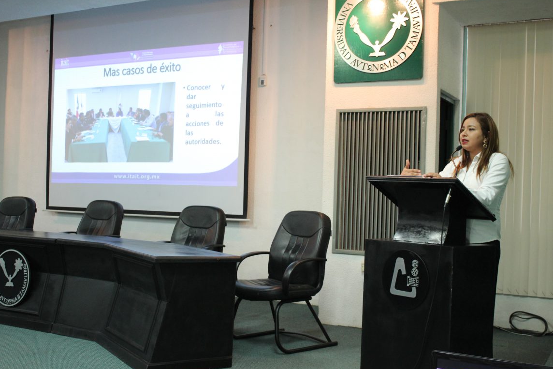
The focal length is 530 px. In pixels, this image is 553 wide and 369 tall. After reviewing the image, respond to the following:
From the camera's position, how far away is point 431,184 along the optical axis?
206 cm

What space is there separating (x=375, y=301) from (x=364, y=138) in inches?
88.3

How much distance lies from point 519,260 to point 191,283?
2.76 m

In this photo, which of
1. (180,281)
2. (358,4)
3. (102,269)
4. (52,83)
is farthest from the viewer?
(52,83)

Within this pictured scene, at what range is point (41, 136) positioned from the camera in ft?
22.1

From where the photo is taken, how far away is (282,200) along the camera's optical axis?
5350mm

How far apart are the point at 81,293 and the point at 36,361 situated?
682 millimetres

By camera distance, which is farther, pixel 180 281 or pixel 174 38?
pixel 174 38

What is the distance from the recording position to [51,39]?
650cm

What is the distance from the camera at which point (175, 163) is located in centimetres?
572

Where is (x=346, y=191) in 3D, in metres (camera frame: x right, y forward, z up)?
(0.57, 4.35, -0.06)

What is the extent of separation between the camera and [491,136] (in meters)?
2.50

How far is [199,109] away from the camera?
220 inches

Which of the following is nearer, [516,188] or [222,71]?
[516,188]

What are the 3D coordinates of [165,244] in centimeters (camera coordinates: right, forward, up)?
(-76, 364, -41)

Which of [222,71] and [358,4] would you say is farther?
[222,71]

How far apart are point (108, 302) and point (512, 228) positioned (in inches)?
124

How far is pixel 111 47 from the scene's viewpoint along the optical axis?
6.16 meters

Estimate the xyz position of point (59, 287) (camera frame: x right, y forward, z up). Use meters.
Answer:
(-1.51, 3.72, -0.72)

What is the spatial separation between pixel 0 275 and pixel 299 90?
10.1 feet

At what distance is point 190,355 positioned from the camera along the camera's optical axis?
293 centimetres

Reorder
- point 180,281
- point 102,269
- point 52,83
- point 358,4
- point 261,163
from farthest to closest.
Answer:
1. point 52,83
2. point 261,163
3. point 358,4
4. point 102,269
5. point 180,281

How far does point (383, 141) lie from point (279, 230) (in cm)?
111
